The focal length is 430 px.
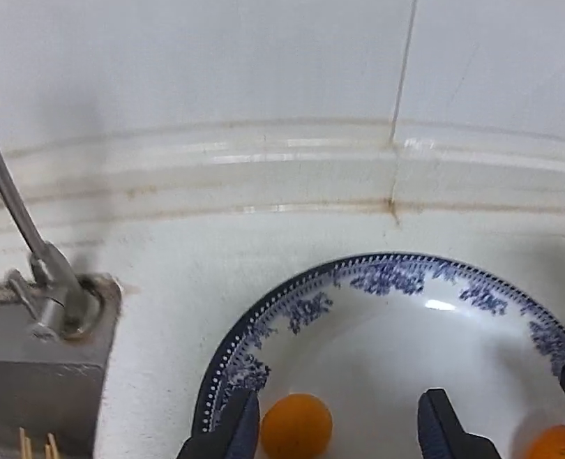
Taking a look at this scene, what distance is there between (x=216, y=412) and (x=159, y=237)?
14.4 cm

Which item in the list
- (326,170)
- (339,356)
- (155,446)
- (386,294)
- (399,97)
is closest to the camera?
(155,446)

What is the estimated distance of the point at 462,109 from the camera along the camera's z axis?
0.266m

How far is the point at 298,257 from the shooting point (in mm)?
273

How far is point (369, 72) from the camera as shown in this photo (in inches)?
9.89

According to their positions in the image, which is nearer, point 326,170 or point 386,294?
point 386,294

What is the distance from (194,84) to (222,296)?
5.19 inches

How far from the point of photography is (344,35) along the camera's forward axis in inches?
9.21

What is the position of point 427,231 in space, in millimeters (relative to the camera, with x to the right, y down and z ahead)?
(100, 0, 287)

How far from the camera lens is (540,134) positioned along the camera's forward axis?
27.4 centimetres

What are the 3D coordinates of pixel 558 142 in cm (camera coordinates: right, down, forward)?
(20.8, -7.5, 27.7)

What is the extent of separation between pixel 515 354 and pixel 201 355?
0.175m

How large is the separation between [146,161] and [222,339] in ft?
0.439

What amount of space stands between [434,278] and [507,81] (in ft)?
0.474

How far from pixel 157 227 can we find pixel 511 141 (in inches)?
10.38

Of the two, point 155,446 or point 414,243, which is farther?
point 414,243

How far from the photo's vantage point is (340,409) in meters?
0.192

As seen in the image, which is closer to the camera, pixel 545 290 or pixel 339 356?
pixel 339 356

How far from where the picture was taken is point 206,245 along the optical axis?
0.929ft

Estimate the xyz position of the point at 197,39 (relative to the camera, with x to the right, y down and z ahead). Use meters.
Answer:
(-0.053, -0.113, 0.234)

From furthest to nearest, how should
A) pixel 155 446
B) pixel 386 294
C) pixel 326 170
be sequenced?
pixel 326 170 → pixel 386 294 → pixel 155 446

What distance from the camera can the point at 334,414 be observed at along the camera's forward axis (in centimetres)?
19.1

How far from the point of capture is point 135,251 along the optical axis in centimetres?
28.3
